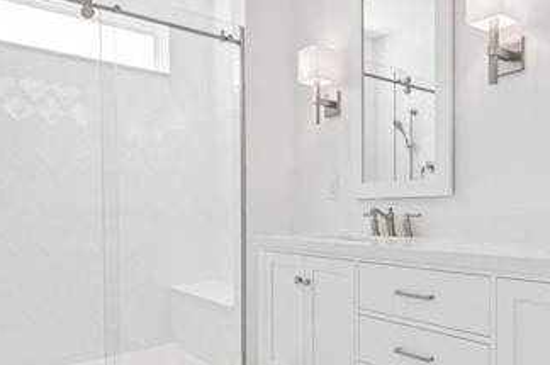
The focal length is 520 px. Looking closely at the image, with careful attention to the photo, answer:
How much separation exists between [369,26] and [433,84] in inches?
21.8

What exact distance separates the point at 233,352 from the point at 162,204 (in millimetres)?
887

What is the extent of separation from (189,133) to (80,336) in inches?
47.1

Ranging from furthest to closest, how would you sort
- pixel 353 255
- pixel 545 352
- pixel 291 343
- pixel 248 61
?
pixel 248 61 → pixel 291 343 → pixel 353 255 → pixel 545 352

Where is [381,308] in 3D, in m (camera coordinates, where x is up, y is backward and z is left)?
(-0.39, -1.58, -0.33)

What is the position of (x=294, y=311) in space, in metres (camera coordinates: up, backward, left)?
(-0.50, -1.99, -0.08)

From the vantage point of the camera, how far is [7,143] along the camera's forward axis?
2.71 meters

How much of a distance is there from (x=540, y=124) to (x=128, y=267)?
2091mm

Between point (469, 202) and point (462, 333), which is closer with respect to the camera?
point (462, 333)

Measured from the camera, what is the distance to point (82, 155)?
9.11ft

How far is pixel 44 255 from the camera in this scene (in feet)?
9.08

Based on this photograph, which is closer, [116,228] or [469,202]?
[469,202]

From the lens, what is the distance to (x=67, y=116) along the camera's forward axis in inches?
109

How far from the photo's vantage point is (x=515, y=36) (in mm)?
1806

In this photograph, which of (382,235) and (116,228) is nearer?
(382,235)

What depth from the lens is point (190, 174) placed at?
9.84 feet

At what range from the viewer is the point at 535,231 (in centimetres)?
170

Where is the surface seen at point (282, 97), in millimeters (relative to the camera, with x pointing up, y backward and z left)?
(473, -3034, -60)

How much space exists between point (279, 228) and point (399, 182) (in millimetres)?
911

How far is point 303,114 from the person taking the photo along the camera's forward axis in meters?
2.98

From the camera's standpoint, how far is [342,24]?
270cm

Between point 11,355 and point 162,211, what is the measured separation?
976 millimetres

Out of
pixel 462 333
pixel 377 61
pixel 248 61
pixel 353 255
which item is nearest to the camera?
pixel 462 333
